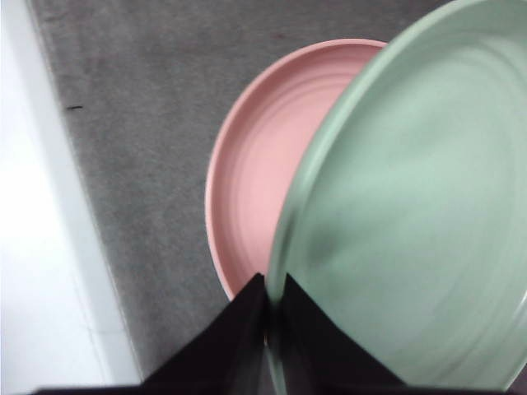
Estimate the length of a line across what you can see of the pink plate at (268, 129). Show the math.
Physical size ≈ 14.0 cm
Opposite edges: (213, 258), (325, 42)
Size in the image = √((325 - 213)² + (258 - 42)²) = 243 px
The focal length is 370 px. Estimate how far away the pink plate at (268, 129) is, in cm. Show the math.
Distance = focal length · physical size / size in the image = 370 · 14.0 / 243 = 21.3 cm
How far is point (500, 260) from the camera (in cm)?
20.1
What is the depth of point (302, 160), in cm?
10.6
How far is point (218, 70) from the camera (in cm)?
24.3
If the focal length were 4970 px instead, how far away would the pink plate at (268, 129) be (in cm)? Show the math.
Distance = focal length · physical size / size in the image = 4970 · 14.0 / 243 = 286.3 cm
